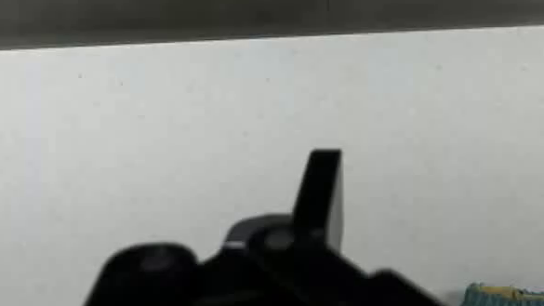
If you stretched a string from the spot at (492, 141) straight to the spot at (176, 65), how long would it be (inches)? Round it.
8
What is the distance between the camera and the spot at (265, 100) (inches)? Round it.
17
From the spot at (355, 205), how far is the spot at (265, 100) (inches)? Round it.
4
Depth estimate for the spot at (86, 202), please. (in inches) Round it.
18
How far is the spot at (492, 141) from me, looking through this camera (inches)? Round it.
17
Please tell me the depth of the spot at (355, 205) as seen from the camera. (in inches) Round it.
18
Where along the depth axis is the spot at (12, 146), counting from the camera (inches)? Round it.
18
